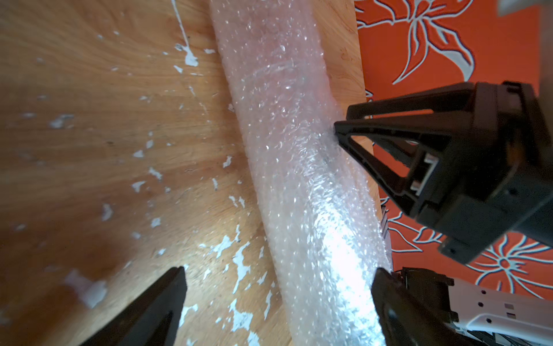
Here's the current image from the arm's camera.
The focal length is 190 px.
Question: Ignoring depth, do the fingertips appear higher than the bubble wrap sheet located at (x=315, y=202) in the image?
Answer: No.

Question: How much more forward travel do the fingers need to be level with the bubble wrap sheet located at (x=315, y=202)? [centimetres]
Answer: Depth-wise, along the approach, the bubble wrap sheet located at (x=315, y=202) lies in front of the fingers by 6.1cm.

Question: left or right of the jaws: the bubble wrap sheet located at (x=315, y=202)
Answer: The side of the gripper that the bubble wrap sheet located at (x=315, y=202) is on is the right.

